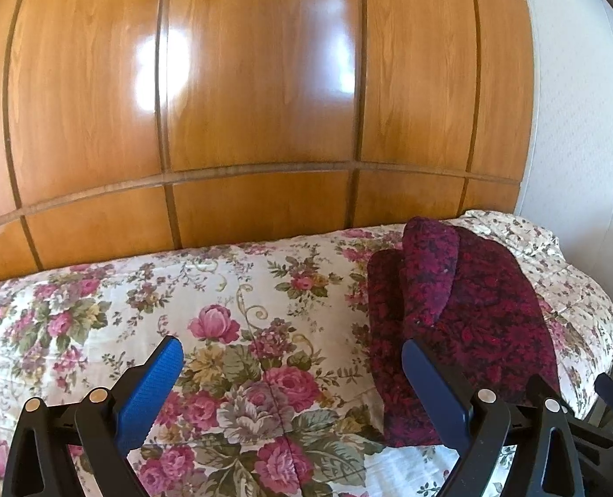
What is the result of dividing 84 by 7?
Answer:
The result of dividing 84 by 7 is 12.
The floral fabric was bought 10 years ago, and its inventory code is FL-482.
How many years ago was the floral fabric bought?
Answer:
The floral fabric was bought 10 years ago.
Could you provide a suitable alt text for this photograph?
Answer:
A folded dark red patterned fabric item lies on a floral-covered surface in front of glossy wooden panels, with robotic gripper fingers in the foreground.
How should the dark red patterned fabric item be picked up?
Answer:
It should be grasped gently by a raised fold and lifted slowly so that the fabric does not snag.
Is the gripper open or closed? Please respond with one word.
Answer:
Open
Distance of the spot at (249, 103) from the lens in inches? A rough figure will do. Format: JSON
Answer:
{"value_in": 18}
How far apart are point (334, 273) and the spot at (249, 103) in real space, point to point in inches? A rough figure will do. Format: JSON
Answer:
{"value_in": 14}
